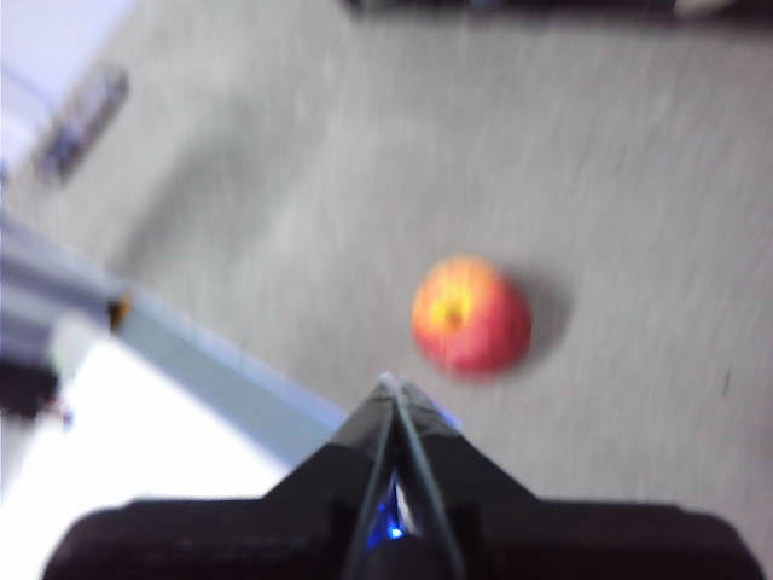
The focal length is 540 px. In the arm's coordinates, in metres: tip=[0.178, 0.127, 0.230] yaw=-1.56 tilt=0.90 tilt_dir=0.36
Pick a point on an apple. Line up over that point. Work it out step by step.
Apple: pixel (471, 320)
Spot straight below the gripper: (544, 492)
Offset right in the image ≈ -0.021 m
Offset up in the image ≈ 0.086 m
Image right, in the arm's axes = (cos(yaw), sin(yaw)) = (cos(-1.56), sin(-1.56)) = (0.011, -1.000)
Image up, in the arm's axes = (-sin(yaw), cos(yaw)) = (1.000, 0.011)
Move = offset right × image right + offset up × image up = -0.021 × (0.011, -1.000) + 0.086 × (1.000, 0.011) = (0.086, 0.022) m
Target = tip + move = (0.178, 0.127) + (0.086, 0.022) = (0.264, 0.149) m
Length of the move = √(0.086² + 0.022²) = 0.089 m
Lined up before the move (within 0.02 m)? 0.089 ≥ 0.02, so no
